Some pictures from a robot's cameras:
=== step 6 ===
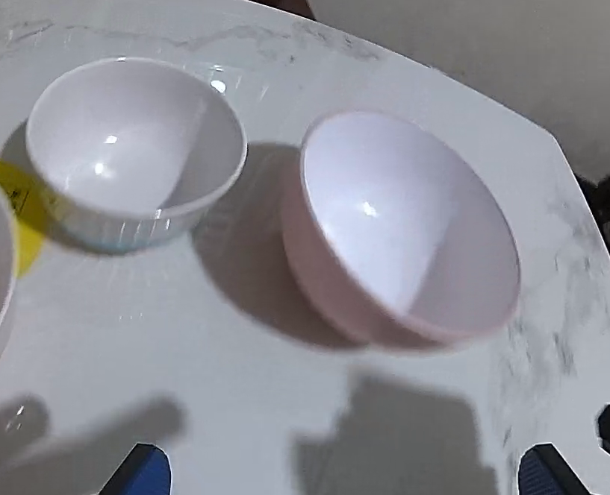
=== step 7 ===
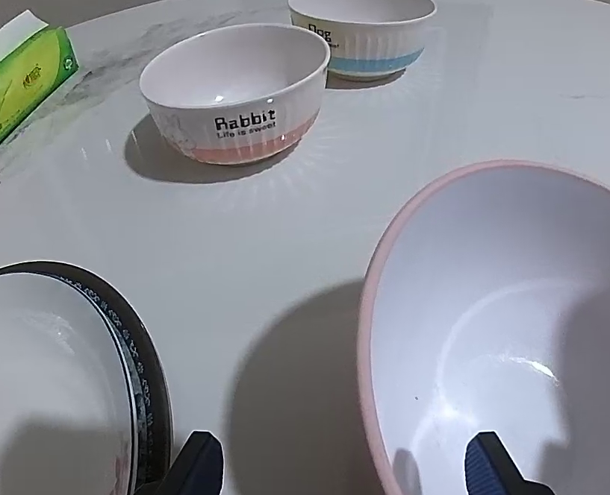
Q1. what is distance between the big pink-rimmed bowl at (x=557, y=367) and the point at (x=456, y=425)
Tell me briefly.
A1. Straight line: 5.1 cm.

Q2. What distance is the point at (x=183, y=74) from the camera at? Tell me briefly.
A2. It's roughly 28.8 cm from the lens.

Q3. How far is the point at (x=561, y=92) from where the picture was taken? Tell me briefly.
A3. About 34.8 cm from the camera.

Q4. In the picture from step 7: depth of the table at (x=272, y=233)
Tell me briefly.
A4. Approximately 24.6 cm.

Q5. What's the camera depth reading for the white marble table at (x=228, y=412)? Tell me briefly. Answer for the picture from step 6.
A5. I'd estimate 21.8 cm.

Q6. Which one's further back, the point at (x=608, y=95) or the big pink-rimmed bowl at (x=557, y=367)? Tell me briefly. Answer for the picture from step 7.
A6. The point at (x=608, y=95) lies farther out.

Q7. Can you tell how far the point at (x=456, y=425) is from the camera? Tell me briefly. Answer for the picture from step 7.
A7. It's roughly 15.4 cm from the lens.

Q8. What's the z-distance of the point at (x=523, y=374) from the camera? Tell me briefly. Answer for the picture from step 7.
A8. The camera is 16.4 cm from the point at (x=523, y=374).

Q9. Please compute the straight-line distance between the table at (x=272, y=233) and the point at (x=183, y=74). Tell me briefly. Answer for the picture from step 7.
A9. Close to 13.5 cm.

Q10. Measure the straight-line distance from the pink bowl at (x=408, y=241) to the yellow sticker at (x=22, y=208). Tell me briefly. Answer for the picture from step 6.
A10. About 24.1 cm.

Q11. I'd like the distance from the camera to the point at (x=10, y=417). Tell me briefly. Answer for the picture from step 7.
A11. Looks like 17.2 cm.

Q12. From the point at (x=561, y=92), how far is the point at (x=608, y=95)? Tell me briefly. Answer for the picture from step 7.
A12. It's about 6.0 cm.

